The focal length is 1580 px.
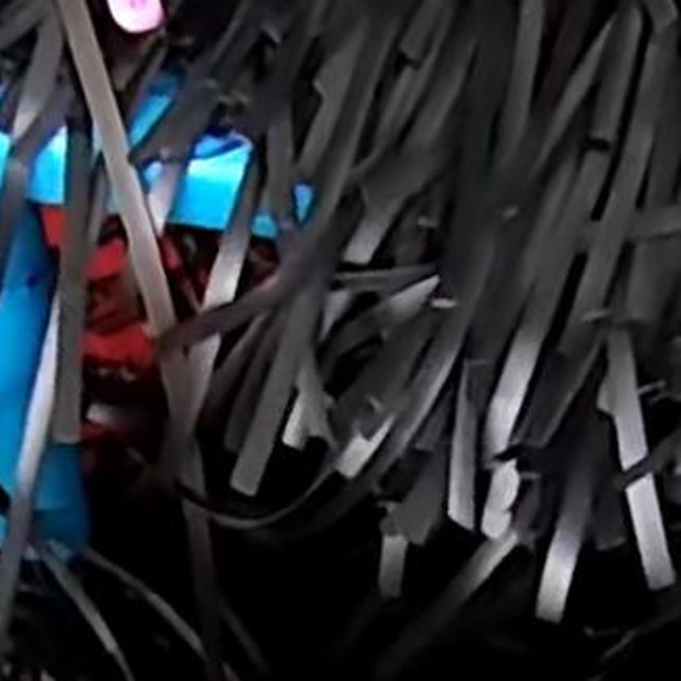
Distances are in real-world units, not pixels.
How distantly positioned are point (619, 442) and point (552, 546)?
0.133 ft

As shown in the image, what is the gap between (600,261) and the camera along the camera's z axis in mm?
493

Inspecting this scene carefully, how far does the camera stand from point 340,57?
54.0 centimetres

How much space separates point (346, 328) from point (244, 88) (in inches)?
3.39

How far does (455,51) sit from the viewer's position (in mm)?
536

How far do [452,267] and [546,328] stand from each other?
3.5cm

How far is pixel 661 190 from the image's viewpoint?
0.502 meters

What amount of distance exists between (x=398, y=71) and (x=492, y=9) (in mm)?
39

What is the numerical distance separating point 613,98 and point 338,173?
91 mm

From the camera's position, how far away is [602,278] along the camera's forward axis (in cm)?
49.3

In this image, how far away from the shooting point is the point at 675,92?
51.8 centimetres

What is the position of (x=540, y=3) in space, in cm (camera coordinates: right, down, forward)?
(6.7, -11.3, 54.0)

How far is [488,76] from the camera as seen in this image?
1.739 feet

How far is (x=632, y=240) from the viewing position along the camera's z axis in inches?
19.52

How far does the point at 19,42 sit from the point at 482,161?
162 mm

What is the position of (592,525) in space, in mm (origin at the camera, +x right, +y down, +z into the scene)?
(78, 58, 491)

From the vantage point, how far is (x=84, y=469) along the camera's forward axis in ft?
2.922

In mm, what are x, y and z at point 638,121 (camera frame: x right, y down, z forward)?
(95, -69, 511)
